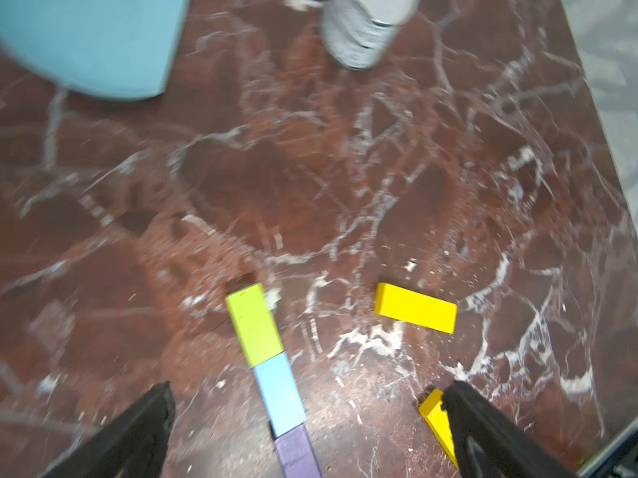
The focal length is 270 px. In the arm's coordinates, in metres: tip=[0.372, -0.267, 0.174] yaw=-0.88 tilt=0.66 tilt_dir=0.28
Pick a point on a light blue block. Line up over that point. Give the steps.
Light blue block: pixel (275, 377)
Where the gripper would land: (259, 327)
Error right in the image ≈ 0.015 m
Error up in the image ≈ -0.040 m
Image right, in the arm's axes = (cos(yaw), sin(yaw)) = (cos(-0.88), sin(-0.88)) = (0.637, -0.771)
Image up, in the arm's axes = (-sin(yaw), cos(yaw)) = (0.771, 0.637)
Move = error right × image right + error up × image up = 0.015 × (0.637, -0.771) + (-0.040) × (0.771, 0.637) = (-0.021, -0.037) m
Target = tip + move = (0.372, -0.267) + (-0.021, -0.037) = (0.351, -0.304) m
Distance to move = √((-0.021)² + (-0.037)²) = 0.043 m
Already lined up (within 0.02 m)? 0.043 ≥ 0.02, so no
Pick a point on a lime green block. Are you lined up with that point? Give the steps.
Lime green block: pixel (250, 315)
Where the gripper would land: (259, 327)
Error right in the image ≈ -0.007 m
Error up in the image ≈ 0.010 m
Image right, in the arm's axes = (cos(yaw), sin(yaw)) = (cos(-0.88), sin(-0.88)) = (0.637, -0.771)
Image up, in the arm's axes = (-sin(yaw), cos(yaw)) = (0.771, 0.637)
Move = error right × image right + error up × image up = -0.007 × (0.637, -0.771) + 0.010 × (0.771, 0.637) = (0.003, 0.012) m
Target = tip + move = (0.372, -0.267) + (0.003, 0.012) = (0.375, -0.255) m
Distance to move = √(0.003² + 0.012²) = 0.012 m
Lined up (within 0.02 m)? 0.012 < 0.02, so yes
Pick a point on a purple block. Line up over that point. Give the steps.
Purple block: pixel (293, 444)
Where the gripper would land: (259, 327)
Error right in the image ≈ 0.032 m
Error up in the image ≈ -0.094 m
Image right, in the arm's axes = (cos(yaw), sin(yaw)) = (cos(-0.88), sin(-0.88)) = (0.637, -0.771)
Image up, in the arm's axes = (-sin(yaw), cos(yaw)) = (0.771, 0.637)
Move = error right × image right + error up × image up = 0.032 × (0.637, -0.771) + (-0.094) × (0.771, 0.637) = (-0.052, -0.085) m
Target = tip + move = (0.372, -0.267) + (-0.052, -0.085) = (0.320, -0.352) m
Distance to move = √((-0.052)² + (-0.085)²) = 0.100 m
Already lined up (within 0.02 m)? 0.100 ≥ 0.02, so no
